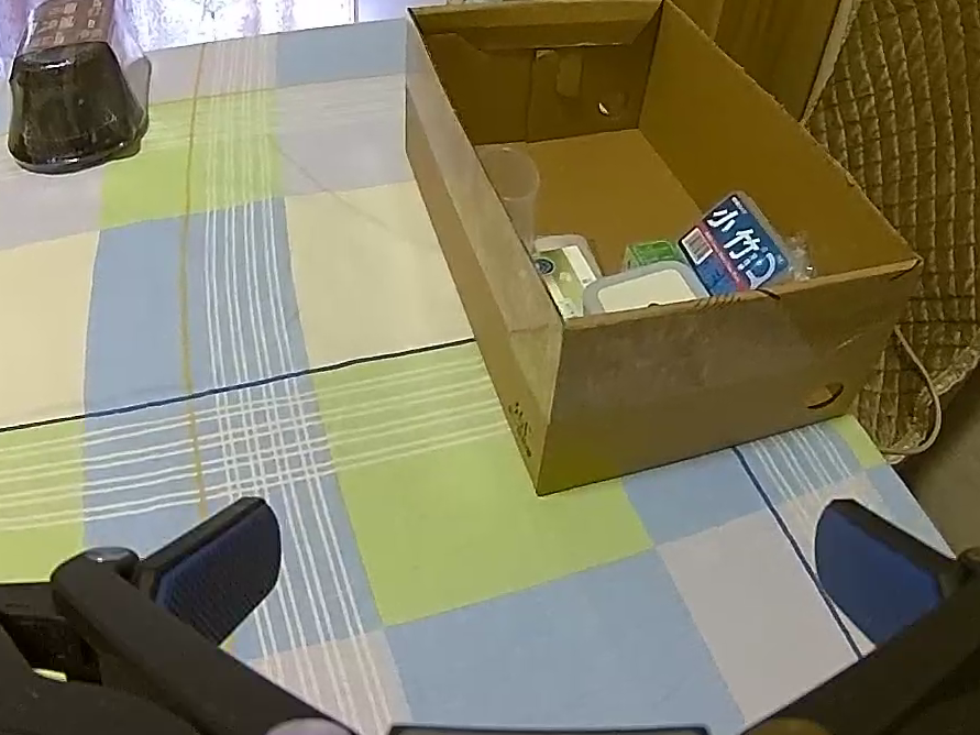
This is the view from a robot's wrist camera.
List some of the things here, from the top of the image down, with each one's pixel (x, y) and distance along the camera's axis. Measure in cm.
1. clear plastic cup: [514, 175]; 47.0 cm
2. blue packaged item: [731, 249]; 46.6 cm
3. white plastic container: [667, 282]; 44.7 cm

